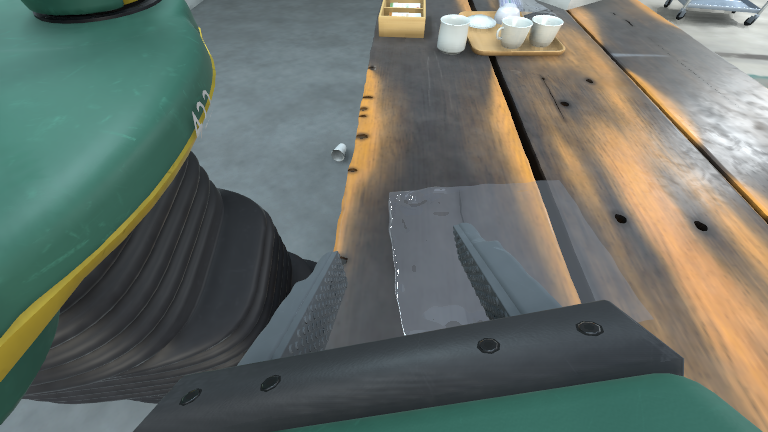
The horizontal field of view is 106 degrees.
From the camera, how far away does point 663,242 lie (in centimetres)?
44.9

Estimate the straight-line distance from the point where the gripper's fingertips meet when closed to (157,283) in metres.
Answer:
0.304

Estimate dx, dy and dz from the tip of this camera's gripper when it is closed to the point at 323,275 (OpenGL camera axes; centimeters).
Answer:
(-4.1, -0.6, 3.3)

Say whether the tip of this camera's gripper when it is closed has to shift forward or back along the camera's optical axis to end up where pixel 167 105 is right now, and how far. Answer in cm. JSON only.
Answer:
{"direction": "forward", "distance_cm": 4.8}

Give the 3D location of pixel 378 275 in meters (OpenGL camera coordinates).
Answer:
(-0.008, -0.085, -0.414)

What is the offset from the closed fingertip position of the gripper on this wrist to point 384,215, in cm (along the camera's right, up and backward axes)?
(-0.8, 2.6, -29.8)

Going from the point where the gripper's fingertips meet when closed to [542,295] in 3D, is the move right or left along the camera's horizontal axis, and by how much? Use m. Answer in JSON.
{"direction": "right", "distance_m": 0.040}

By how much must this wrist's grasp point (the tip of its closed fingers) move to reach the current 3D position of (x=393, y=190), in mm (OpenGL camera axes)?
(8, 70, -333)

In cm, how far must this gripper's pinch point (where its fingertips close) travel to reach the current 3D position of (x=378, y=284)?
23.4

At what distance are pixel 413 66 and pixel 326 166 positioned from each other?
3.167 feet

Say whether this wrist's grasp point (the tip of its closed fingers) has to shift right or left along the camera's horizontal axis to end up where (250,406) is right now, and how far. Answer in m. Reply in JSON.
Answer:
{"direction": "left", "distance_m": 0.038}

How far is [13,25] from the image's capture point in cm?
30.6

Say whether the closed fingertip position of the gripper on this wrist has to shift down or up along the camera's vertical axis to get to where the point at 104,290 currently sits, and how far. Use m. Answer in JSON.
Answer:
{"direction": "down", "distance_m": 0.045}

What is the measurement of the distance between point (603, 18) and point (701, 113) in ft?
1.965

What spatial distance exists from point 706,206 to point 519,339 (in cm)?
67.9

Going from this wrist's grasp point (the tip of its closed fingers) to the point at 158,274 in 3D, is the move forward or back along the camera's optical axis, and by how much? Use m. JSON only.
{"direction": "forward", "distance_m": 0.143}

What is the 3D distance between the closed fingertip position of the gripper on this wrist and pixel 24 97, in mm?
304

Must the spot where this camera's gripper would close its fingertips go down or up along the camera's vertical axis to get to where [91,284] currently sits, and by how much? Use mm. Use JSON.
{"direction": "down", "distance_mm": 36}

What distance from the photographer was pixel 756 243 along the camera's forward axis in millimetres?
448

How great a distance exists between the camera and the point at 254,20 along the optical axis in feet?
10.069
